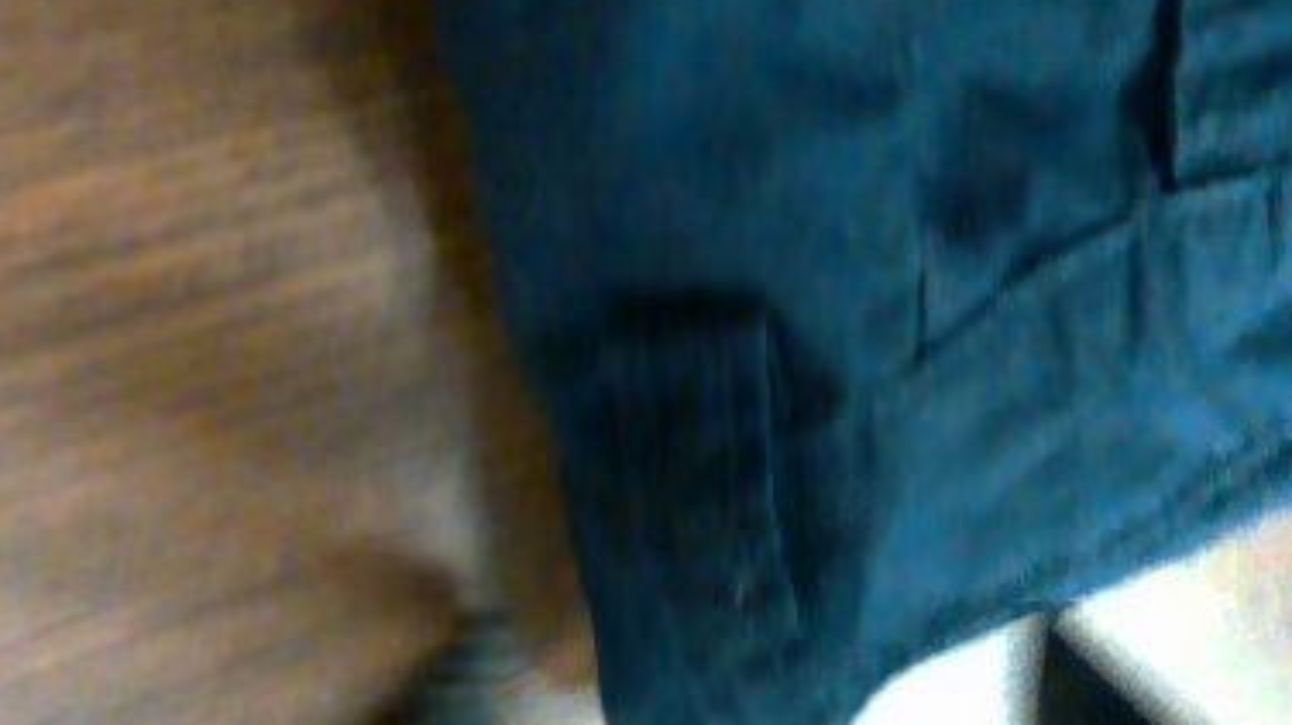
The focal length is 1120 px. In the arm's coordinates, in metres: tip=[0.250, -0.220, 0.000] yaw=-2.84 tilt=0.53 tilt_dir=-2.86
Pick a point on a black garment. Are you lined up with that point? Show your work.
Black garment: at (1121, 25)
Spot straight below the gripper: (760, 665)
Offset right in the picture: about 0.040 m
Offset up in the picture: about 0.048 m
Picture right, in the arm's axes = (cos(yaw), sin(yaw)) = (cos(-2.84), sin(-2.84)) = (-0.955, -0.297)
Picture up, in the arm's axes = (-sin(yaw), cos(yaw)) = (0.297, -0.955)
Move = offset right * picture right + offset up * picture up = 0.040 * (-0.955, -0.297) + 0.048 * (0.297, -0.955) = (-0.024, -0.058) m
New position = tip + move = (0.250, -0.220) + (-0.024, -0.058) = (0.226, -0.278) m
Length of the move = sqrt((-0.024)^2 + (-0.058)^2) = 0.063 m
Lined up (within 0.02 m)? 0.063 >= 0.02, so no
